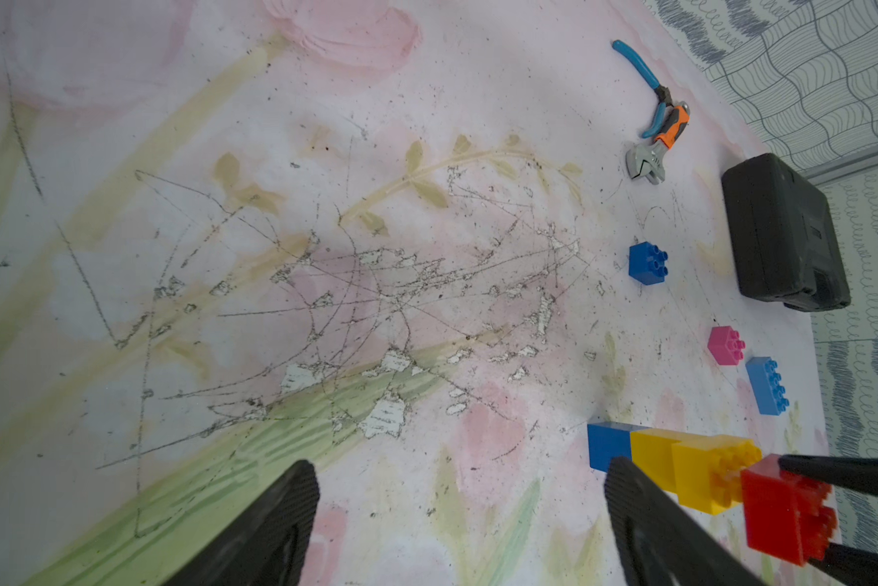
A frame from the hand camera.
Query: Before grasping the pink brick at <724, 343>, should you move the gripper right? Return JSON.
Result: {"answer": true}
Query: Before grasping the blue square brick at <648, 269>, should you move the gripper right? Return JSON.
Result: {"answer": true}
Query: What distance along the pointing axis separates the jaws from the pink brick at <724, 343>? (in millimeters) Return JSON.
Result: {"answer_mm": 258}
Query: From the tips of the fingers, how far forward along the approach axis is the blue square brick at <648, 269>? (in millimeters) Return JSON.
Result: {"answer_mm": 243}
